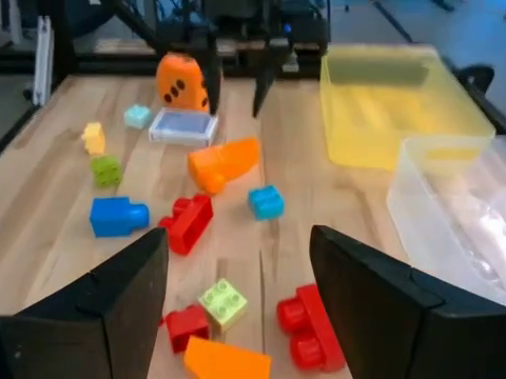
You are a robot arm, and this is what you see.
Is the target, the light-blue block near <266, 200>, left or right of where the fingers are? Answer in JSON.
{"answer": "right"}

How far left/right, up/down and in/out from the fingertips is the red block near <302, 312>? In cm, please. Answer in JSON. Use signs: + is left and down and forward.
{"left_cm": -6.2, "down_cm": 14.0, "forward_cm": 13.3}

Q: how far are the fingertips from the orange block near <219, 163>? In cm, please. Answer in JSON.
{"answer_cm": 31.6}

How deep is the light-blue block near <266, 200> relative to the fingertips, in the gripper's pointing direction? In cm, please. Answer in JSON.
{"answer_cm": 26.2}

